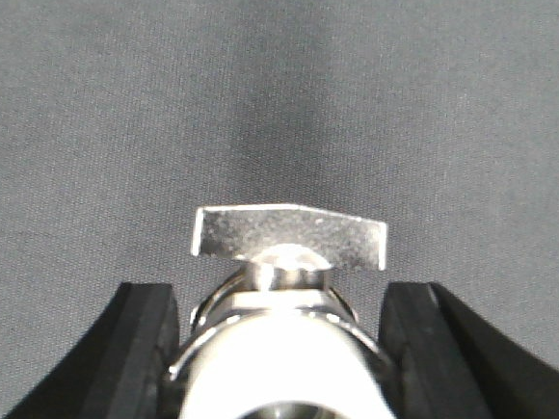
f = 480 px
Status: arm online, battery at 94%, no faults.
1. Is pixel (315,80) out past 70 centimeters from the camera?
No
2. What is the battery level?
The battery is at 94%.
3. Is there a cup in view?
No, there is no cup in view.
4. Tell me the distance between the camera and pixel (124,178). Answer in cm. Roughly is fine.
29 centimeters
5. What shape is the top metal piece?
It is a flat, wide bar, roughly rectangular.
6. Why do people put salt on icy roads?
Salt lowers water's freezing point, which helps melt the ice.
7. Is it the case that the spot @ (281,358) lies farther from the camera than pixel (218,106)?
No
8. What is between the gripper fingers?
A shiny, silvery metal object is between the fingers.
